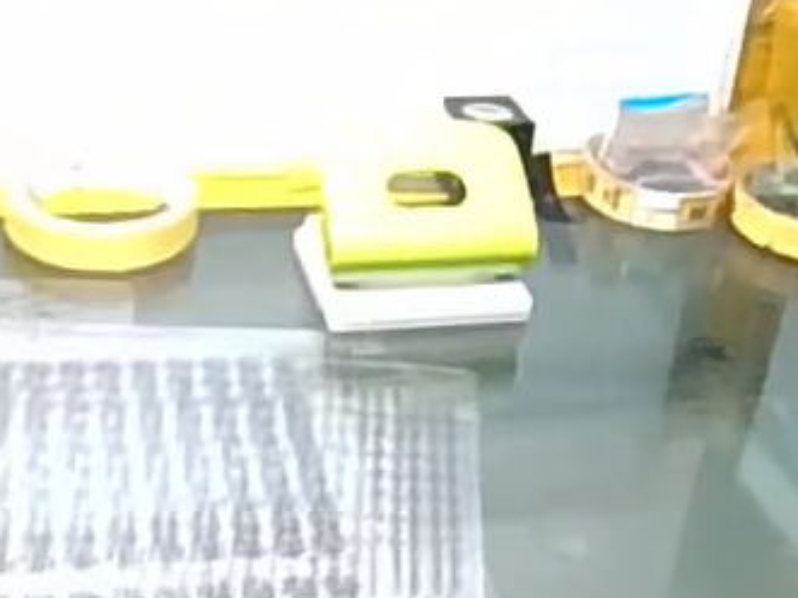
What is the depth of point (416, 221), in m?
0.692
